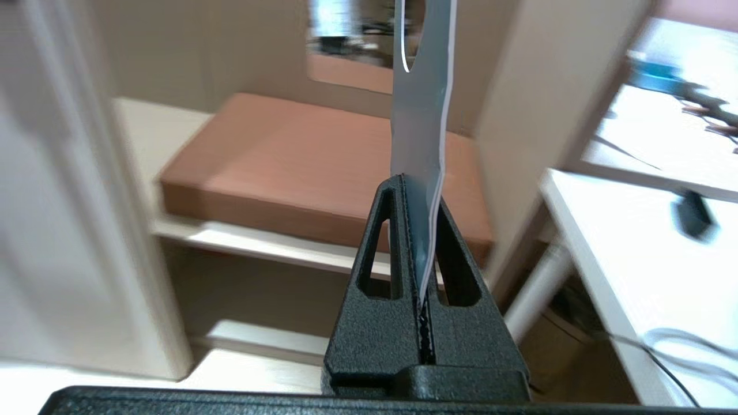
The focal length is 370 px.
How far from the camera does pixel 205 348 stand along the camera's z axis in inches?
39.54

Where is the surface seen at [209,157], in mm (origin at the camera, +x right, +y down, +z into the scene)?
(-346, -108, 796)

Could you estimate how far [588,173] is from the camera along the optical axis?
570 millimetres

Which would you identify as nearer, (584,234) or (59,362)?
(584,234)

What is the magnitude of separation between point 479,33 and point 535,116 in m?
0.37

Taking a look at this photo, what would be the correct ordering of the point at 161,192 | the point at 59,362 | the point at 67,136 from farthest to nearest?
the point at 59,362
the point at 161,192
the point at 67,136

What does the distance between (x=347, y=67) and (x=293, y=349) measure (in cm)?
80.5

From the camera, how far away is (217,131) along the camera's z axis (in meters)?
0.88

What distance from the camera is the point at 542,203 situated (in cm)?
60.8

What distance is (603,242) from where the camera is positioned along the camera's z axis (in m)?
0.45

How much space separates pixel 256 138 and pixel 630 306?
77.9 centimetres

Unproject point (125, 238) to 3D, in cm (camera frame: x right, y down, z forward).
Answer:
(-40.6, 5.1, 61.4)

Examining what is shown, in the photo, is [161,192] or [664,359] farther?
[161,192]

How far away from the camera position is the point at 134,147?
3.096 feet

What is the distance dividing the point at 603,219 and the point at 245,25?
36.08 inches

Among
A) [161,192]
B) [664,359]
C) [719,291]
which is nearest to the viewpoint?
[664,359]

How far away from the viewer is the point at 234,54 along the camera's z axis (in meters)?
1.00

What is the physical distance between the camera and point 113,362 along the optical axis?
0.88m

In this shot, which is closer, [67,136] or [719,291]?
[719,291]

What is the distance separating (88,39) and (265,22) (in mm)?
561

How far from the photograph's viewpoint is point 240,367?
985mm

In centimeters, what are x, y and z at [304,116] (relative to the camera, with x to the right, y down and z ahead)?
(-17.8, -24.6, 100.2)

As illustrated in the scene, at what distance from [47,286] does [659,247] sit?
100.7 centimetres
